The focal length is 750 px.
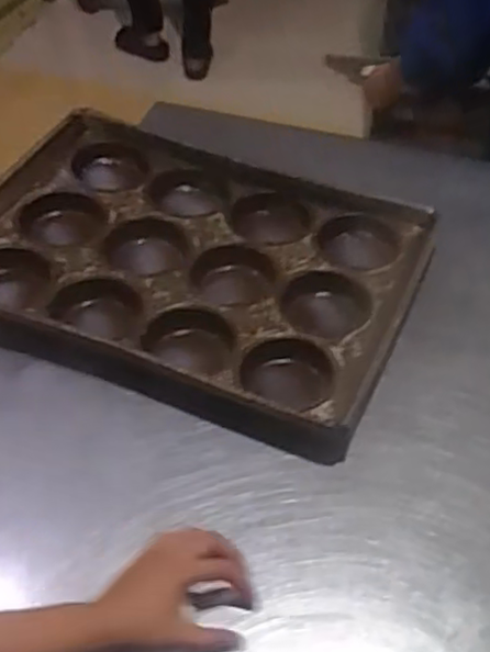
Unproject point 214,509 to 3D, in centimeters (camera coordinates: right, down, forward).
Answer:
(-3.0, 18.3, 73.2)

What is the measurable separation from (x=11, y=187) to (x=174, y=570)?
2.183 ft

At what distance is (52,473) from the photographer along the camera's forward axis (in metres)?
0.779

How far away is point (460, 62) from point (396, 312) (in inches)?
26.13

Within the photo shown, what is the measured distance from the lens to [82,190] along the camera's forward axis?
3.499 feet

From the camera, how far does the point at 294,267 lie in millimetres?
940

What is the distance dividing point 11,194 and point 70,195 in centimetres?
8.3

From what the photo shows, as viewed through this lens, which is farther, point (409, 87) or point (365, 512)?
point (409, 87)

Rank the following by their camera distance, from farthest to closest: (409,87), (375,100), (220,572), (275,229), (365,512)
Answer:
(375,100), (409,87), (275,229), (365,512), (220,572)

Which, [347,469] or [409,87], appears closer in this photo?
[347,469]

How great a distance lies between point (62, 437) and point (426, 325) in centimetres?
46.5

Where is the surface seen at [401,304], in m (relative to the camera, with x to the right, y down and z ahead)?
(0.181, -0.024, 0.867)

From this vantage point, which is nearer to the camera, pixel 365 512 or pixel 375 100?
pixel 365 512

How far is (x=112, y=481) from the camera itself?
30.37 inches

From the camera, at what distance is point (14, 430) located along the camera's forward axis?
2.718 ft

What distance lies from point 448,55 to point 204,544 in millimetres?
1009

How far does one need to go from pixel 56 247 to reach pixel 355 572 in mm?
576

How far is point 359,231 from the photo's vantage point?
102.1 centimetres

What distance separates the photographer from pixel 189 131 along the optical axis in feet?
4.257

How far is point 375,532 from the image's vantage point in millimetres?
704

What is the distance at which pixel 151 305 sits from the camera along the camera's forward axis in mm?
926

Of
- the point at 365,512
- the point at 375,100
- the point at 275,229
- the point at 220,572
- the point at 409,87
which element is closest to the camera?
the point at 220,572

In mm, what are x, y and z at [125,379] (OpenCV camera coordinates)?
(-133, 62, 854)
